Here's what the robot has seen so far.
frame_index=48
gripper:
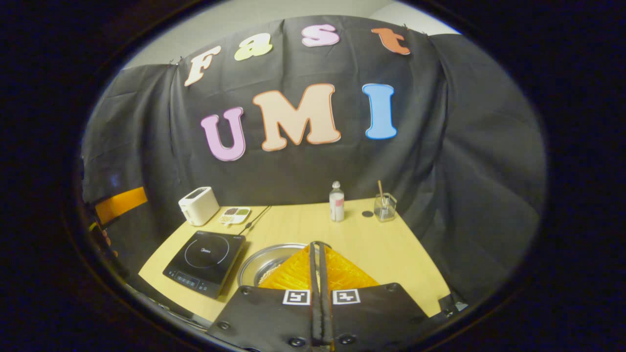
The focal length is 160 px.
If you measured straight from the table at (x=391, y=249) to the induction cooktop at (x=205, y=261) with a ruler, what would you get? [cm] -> 64cm
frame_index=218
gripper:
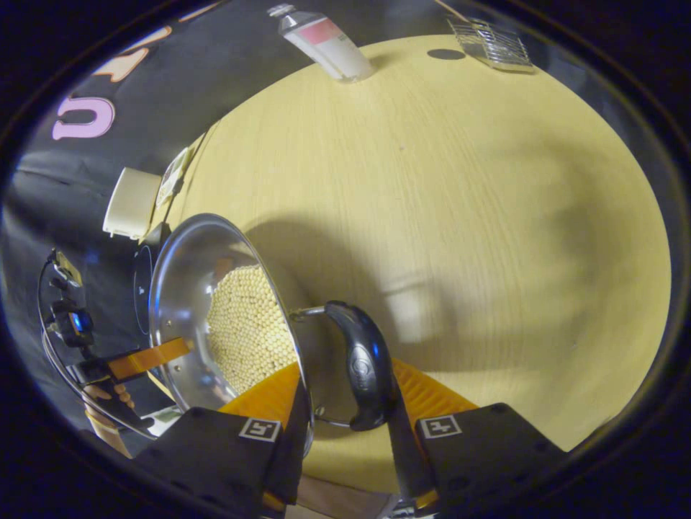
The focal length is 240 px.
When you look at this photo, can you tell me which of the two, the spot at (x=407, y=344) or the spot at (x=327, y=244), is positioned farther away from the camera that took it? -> the spot at (x=327, y=244)
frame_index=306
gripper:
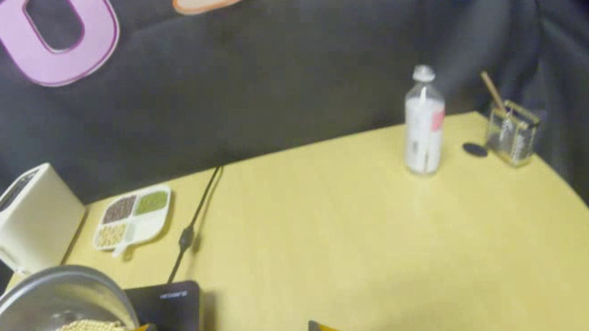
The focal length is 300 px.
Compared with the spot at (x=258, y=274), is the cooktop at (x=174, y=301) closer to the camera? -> yes
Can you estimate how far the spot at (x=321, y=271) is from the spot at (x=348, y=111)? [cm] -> 35cm
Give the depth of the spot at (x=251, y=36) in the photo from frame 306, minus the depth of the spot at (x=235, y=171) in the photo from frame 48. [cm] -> -34cm
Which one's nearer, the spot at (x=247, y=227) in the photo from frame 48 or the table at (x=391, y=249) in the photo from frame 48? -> the table at (x=391, y=249) in the photo from frame 48
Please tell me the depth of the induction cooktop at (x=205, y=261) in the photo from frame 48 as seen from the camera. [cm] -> 37cm
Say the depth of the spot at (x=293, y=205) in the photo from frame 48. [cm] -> 85cm
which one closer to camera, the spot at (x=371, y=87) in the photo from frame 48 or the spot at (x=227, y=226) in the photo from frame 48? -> the spot at (x=371, y=87) in the photo from frame 48
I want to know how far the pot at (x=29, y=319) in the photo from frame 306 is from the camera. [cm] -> 17cm
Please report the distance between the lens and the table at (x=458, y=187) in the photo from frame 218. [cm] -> 15cm
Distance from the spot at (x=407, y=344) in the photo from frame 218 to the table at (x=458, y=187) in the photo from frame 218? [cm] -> 14cm
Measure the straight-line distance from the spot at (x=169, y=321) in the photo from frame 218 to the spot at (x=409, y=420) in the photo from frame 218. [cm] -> 30cm
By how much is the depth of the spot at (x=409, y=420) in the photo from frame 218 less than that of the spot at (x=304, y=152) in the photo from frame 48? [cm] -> 66cm
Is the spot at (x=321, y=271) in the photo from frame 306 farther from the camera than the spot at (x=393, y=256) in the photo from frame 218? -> yes
